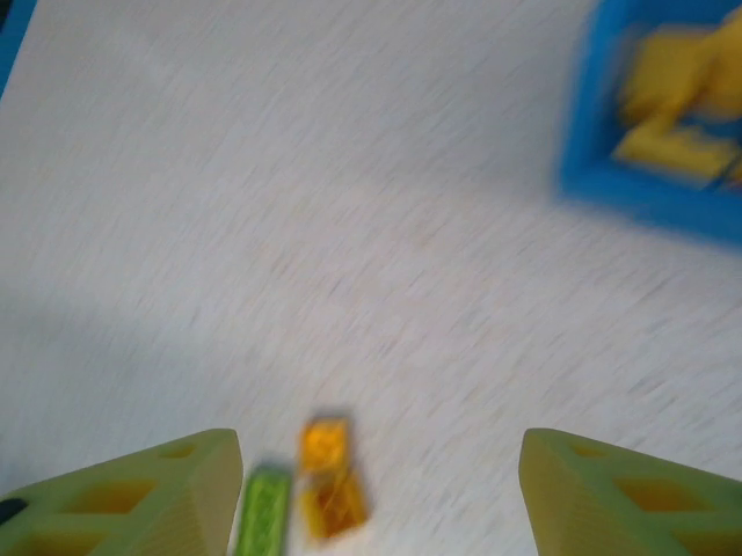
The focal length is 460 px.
On which side of the gripper does the blue bin at column 657, row 199 appear in the picture, right or left?
right
If the blue bin at column 657, row 199 stays put, which way does the long green brick at column 263, row 524 go to reach it, right or left?
right
Starting at the blue bin at column 657, row 199 in the picture, would you move down or up to reach the long green brick at column 263, row 524?
down
Would the gripper fingertips undershoot the blue bin at column 657, row 199 given a forward move of 300 millimetres?
no
